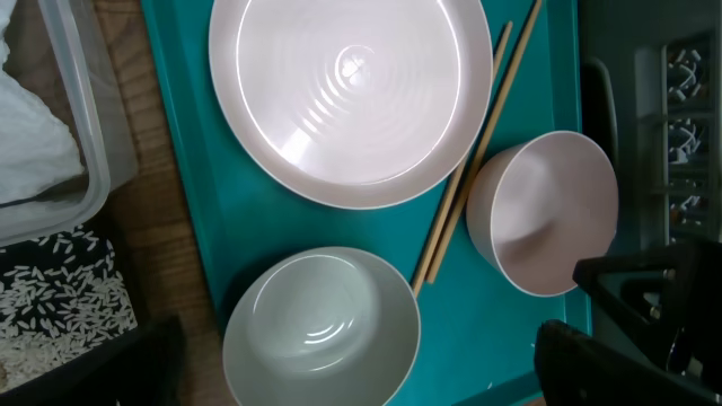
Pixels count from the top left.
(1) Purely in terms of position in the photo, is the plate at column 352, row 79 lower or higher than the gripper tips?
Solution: higher
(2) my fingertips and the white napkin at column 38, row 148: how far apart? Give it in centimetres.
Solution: about 20.8 cm
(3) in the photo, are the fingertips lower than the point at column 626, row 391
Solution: no
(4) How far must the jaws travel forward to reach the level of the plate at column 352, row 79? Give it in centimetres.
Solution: about 18.9 cm
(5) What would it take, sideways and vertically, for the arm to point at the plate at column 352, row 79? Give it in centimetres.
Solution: left: 0.7 cm, up: 3.9 cm
